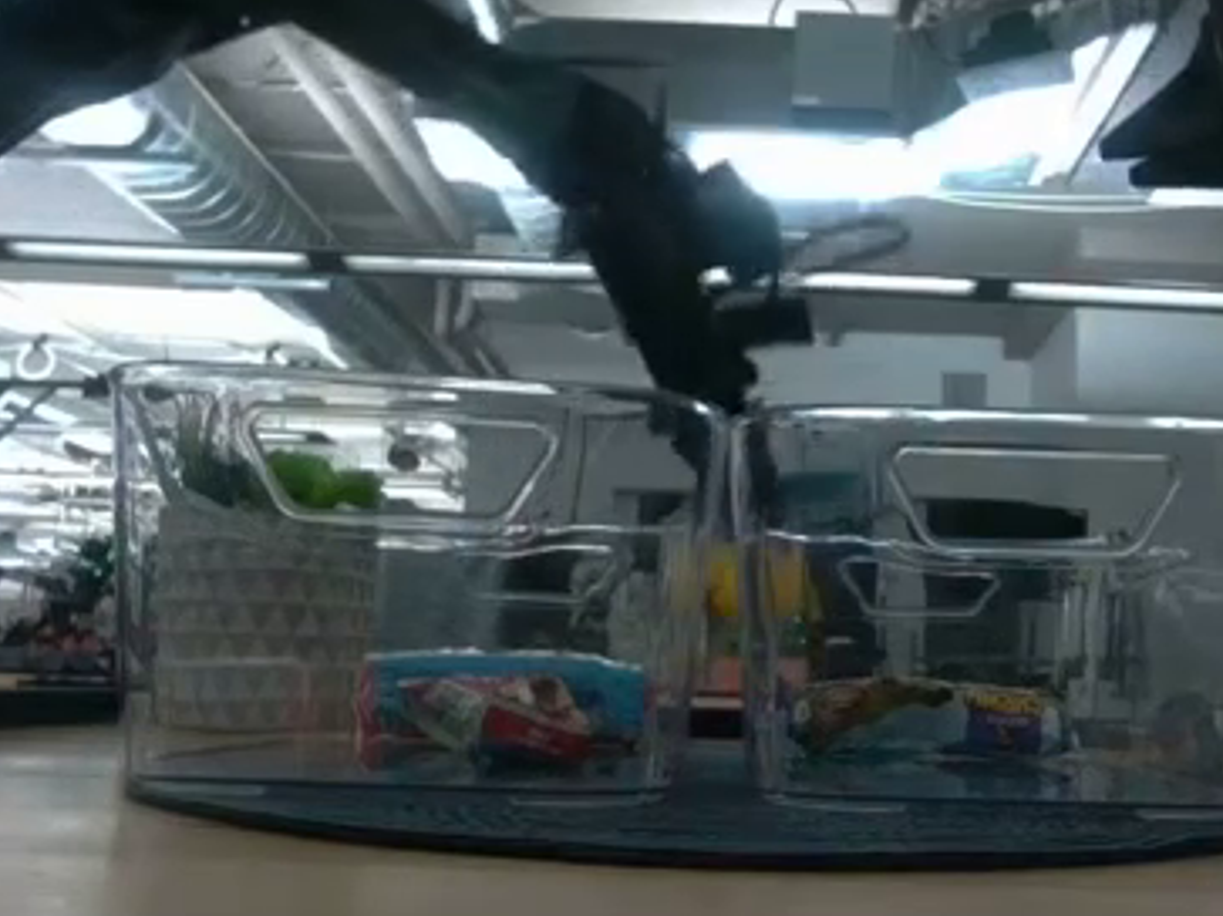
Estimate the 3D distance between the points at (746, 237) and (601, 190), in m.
0.105
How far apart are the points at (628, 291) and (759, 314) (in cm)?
8.3
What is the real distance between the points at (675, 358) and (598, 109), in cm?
15.0
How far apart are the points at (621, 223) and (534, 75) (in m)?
0.094
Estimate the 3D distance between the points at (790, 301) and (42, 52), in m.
0.388
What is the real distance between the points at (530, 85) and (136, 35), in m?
0.209
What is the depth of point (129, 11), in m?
0.483
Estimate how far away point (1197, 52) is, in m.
0.529
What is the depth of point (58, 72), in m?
0.476
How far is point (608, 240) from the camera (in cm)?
67.4
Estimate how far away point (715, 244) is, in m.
0.712
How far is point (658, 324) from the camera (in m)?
0.682
